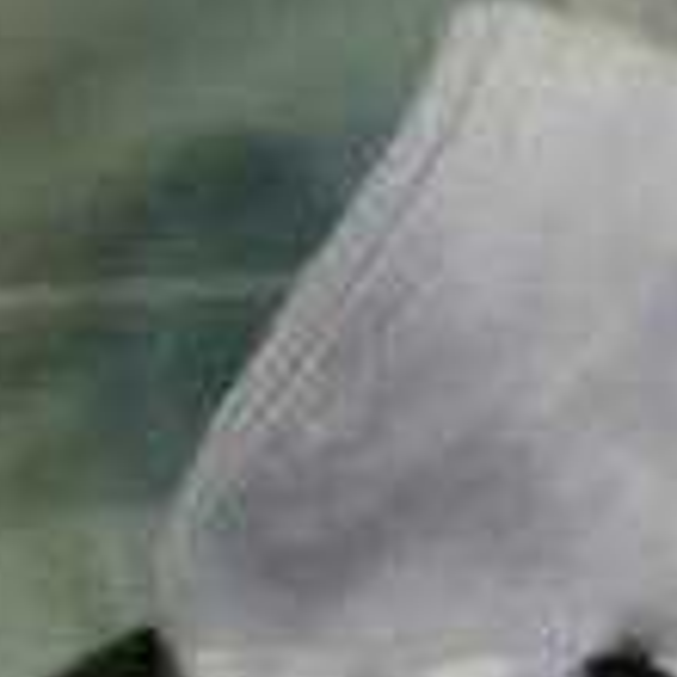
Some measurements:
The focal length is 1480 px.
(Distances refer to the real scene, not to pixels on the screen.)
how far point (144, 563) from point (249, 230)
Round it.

~5 centimeters

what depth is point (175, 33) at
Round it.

~16 centimeters

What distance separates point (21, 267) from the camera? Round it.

~17 centimeters

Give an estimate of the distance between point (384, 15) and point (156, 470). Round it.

~6 centimeters

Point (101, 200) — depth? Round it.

~16 centimeters

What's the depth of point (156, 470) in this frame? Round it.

~18 centimeters

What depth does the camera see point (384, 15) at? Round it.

~17 centimeters

